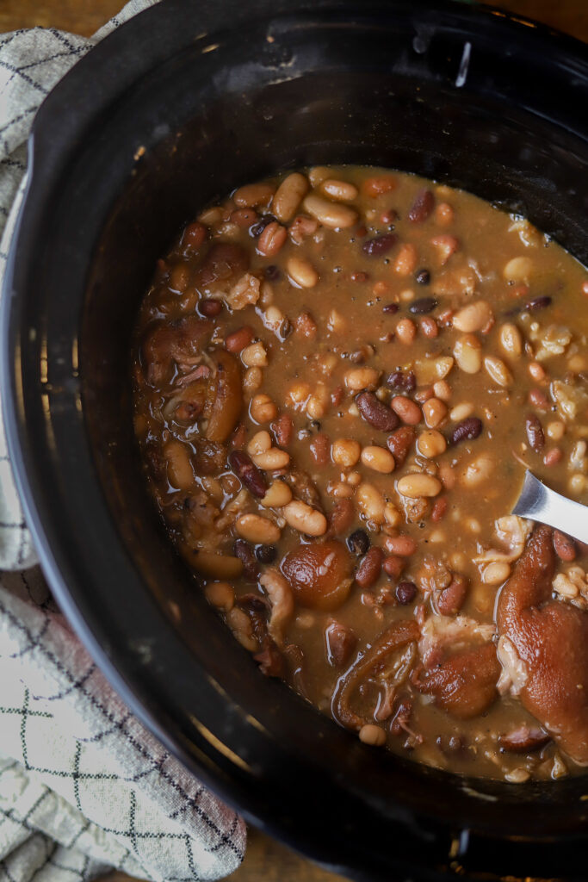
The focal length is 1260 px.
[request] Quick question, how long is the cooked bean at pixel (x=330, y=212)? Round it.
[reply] 2 cm
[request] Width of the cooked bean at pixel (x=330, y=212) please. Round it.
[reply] 1 cm
